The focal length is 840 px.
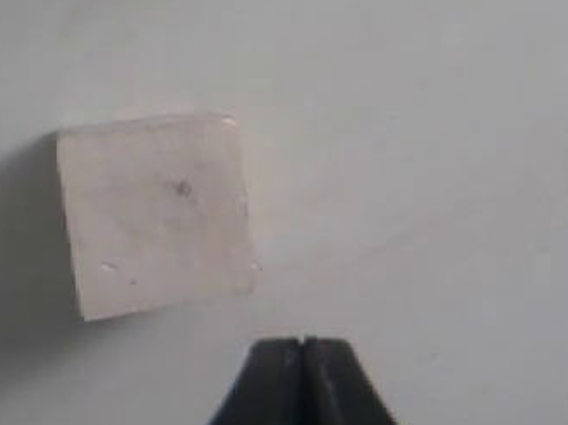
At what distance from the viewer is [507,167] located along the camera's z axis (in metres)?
0.246

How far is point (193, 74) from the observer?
0.721ft

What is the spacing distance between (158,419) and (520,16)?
5.96 inches

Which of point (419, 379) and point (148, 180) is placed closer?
point (148, 180)

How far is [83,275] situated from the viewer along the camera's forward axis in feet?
0.593

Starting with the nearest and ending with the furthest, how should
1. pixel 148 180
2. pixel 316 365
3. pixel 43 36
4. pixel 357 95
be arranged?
pixel 316 365 → pixel 148 180 → pixel 43 36 → pixel 357 95

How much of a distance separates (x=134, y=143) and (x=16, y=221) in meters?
0.051

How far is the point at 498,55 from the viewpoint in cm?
24.1

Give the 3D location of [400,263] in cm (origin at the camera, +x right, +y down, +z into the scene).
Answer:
(3.3, 1.4, 24.1)

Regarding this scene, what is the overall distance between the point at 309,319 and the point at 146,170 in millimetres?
77

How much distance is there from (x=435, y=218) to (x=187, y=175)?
0.087 m

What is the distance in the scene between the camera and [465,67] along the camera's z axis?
23.8 centimetres

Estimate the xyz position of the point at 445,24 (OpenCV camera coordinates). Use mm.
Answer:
(45, -53, 235)

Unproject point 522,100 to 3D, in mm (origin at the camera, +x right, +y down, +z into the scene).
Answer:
(70, -33, 244)

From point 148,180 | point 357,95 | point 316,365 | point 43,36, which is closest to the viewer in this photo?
point 316,365

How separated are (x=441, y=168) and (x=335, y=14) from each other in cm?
5.3

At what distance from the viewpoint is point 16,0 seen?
207 mm

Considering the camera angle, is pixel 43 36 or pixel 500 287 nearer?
pixel 43 36

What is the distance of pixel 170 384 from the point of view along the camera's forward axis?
229 mm

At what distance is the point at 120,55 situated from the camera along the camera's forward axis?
215 mm

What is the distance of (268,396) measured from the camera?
9.8 cm

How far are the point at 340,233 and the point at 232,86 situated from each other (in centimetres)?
5.1
